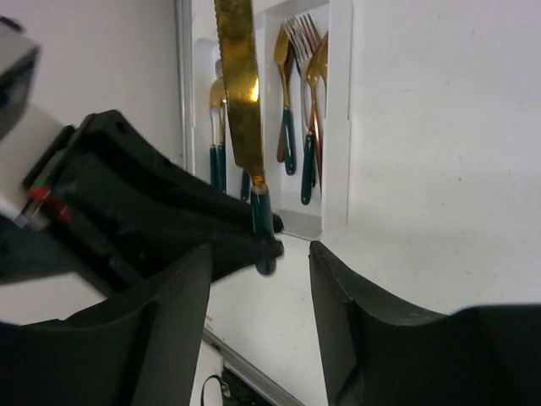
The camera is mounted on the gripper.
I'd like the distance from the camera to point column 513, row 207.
approximately 26.4 cm
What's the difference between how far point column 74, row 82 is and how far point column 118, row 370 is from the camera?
approximately 54.1 cm
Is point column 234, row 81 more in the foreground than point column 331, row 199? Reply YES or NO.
YES
